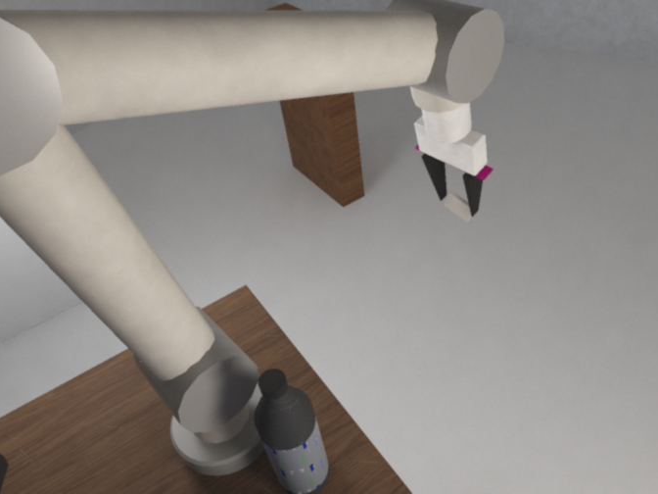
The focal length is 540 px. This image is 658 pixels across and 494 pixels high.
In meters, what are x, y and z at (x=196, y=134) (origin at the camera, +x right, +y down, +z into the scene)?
(-0.671, -0.567, 2.737)

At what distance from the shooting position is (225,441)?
724 mm

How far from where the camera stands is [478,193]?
2.847 feet

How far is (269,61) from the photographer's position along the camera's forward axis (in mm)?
487

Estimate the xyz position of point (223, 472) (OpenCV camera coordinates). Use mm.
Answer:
(-140, 300, 719)

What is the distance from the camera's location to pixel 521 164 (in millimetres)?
2206

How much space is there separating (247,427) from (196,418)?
122 mm

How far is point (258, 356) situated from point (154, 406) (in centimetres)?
17.3

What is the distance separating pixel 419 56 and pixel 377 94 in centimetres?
227.5

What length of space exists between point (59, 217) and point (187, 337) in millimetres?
209

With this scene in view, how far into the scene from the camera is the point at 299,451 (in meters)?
0.612

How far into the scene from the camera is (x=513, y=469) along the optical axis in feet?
4.314

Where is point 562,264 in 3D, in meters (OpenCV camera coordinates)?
(0.766, 0.056, 1.780)

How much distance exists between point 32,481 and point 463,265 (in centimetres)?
141.0

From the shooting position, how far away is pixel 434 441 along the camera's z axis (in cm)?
139.1

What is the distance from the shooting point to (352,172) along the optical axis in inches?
81.50

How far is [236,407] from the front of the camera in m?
0.673

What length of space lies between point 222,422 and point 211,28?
0.455m
